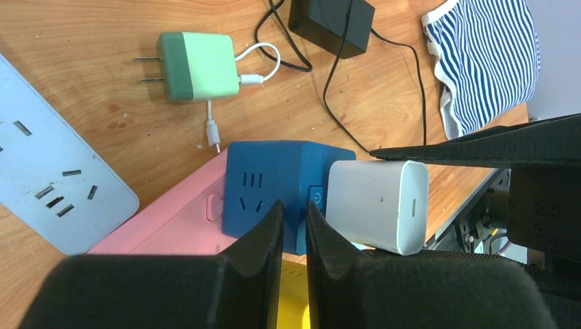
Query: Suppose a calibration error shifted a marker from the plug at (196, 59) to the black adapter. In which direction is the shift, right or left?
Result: right
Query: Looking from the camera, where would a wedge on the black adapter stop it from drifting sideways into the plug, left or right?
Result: left
